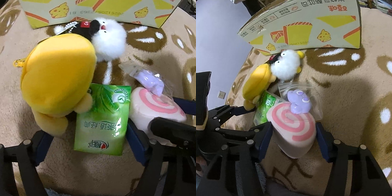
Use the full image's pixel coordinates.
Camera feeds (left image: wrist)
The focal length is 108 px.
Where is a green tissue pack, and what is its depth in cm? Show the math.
Pixel: (102, 119)
Edge pixels: (76, 115), (127, 121)
Apparent size = √((127 - 76)² + (121 - 115)²) = 51 px
True size ≈ 4.9 cm
Depth = focal length × true size / apparent size = 108 × 4.9 / 51 = 10.4 cm
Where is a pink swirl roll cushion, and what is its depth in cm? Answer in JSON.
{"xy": [155, 112], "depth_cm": 8.6}
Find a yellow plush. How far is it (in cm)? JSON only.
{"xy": [58, 81], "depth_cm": 8.1}
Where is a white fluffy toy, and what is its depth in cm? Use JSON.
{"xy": [109, 36], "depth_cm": 10.6}
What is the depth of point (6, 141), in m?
0.11
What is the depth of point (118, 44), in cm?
11.1
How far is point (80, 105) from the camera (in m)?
0.09
